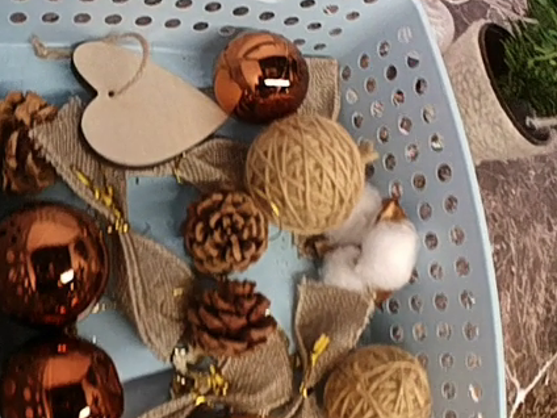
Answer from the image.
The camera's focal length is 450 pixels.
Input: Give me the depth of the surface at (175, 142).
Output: The camera sees the surface at (175, 142) at a depth of 18.7 centimetres.
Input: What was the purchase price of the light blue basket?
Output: The price of the basket cannot be determined from the photo.
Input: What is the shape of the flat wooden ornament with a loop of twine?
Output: The flat wooden ornament is heart-shaped.
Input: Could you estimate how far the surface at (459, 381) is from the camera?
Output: The surface at (459, 381) sits 19.6 centimetres from the camera.
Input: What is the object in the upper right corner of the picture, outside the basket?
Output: A potted green plant.
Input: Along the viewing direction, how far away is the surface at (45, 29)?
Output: The picture puts the surface at (45, 29) at a depth of 17.5 centimetres.
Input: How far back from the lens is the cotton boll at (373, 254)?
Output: The distance between the lens and the cotton boll at (373, 254) is 20.2 centimetres.
